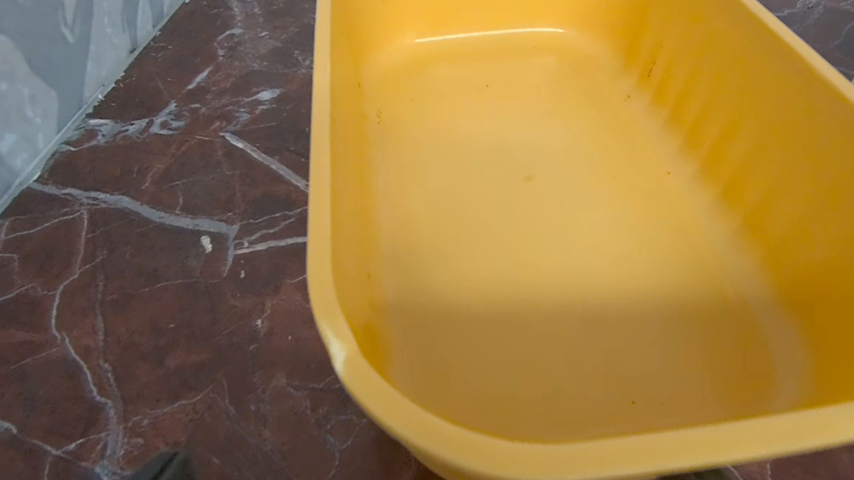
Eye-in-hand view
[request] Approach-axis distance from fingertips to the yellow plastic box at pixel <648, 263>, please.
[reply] approx. 3.9 inches
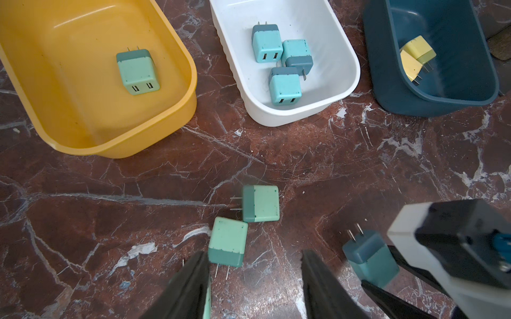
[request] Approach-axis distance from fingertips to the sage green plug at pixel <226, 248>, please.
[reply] approx. 2.9 inches
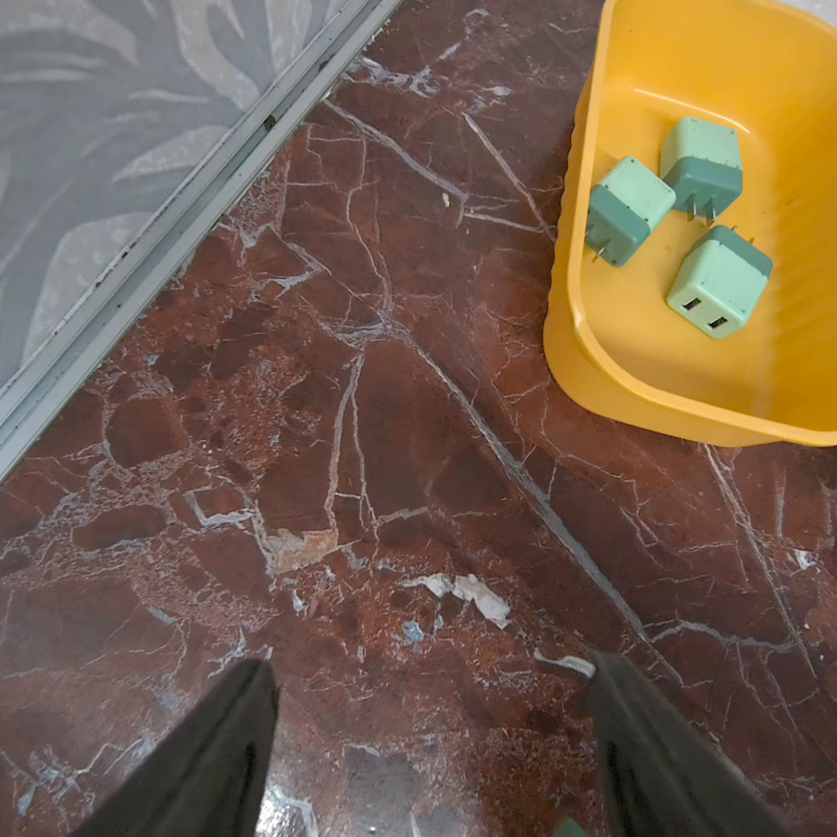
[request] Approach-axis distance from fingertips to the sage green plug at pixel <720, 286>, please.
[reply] approx. 7.9 inches
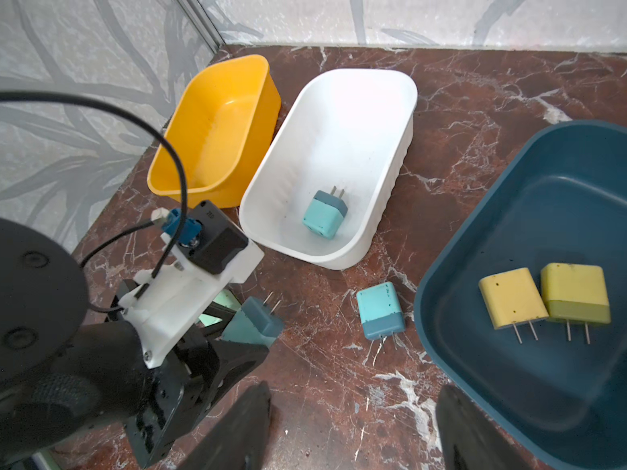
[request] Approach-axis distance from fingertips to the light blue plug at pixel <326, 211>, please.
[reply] approx. 9.8 inches
